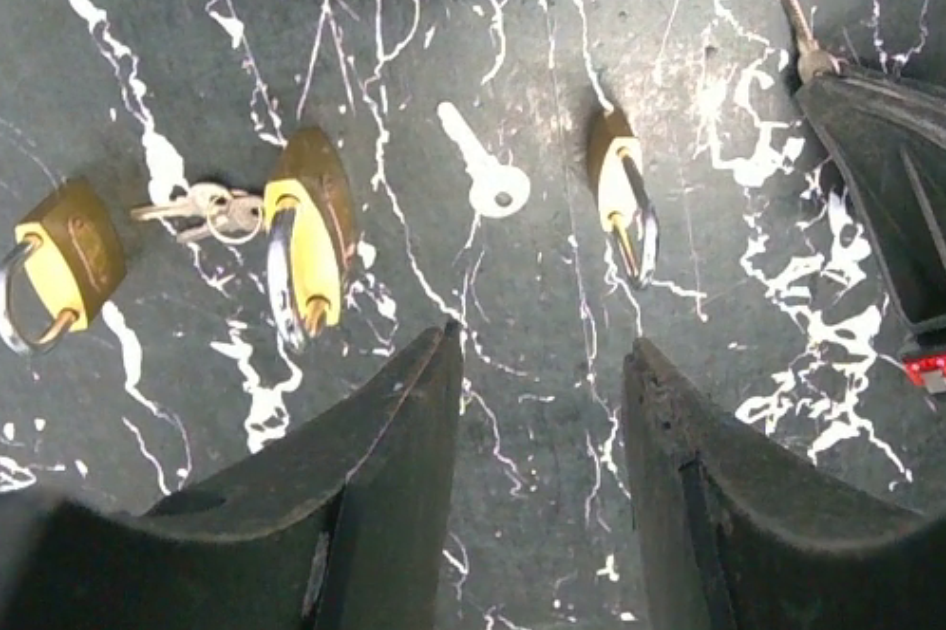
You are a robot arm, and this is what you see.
The z-distance from the camera to the padlock seen at (69,247) is 9.4 in.
The separation between the fingertips and the key seen at (500,185) measures 4.9 in.
I need to move sideways to line up with the padlock seen at (69,247), and the move is 5.4 in left.
